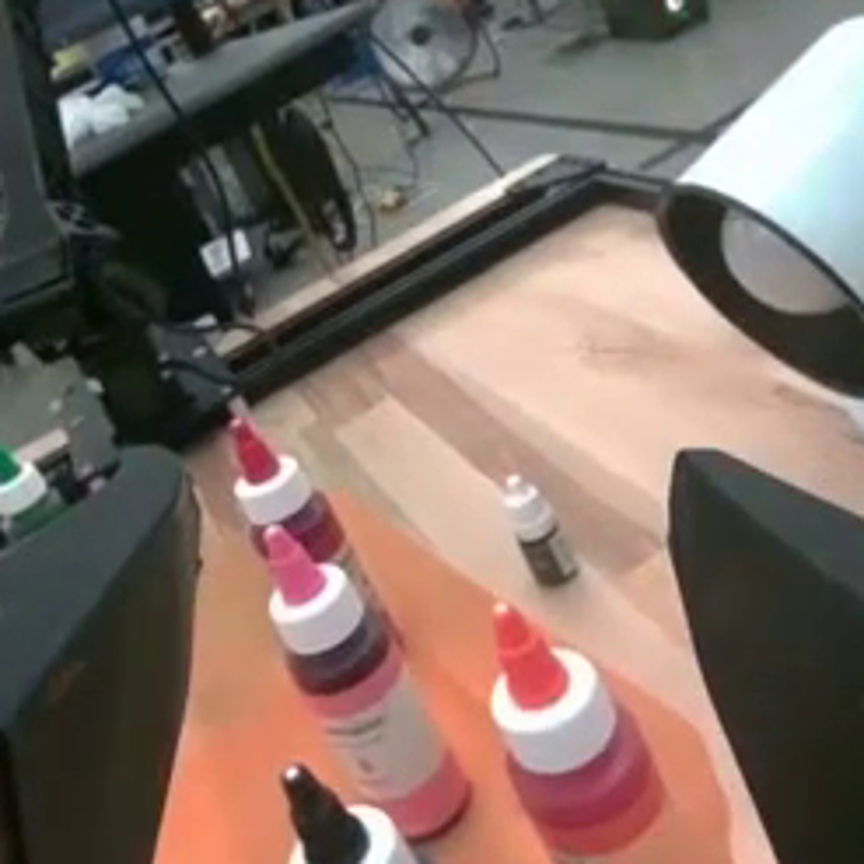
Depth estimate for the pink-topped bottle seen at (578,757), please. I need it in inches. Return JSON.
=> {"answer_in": 10.6}
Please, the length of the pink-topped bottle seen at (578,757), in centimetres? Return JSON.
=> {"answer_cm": 6.5}
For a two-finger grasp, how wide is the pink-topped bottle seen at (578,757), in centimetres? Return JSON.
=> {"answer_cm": 3.0}
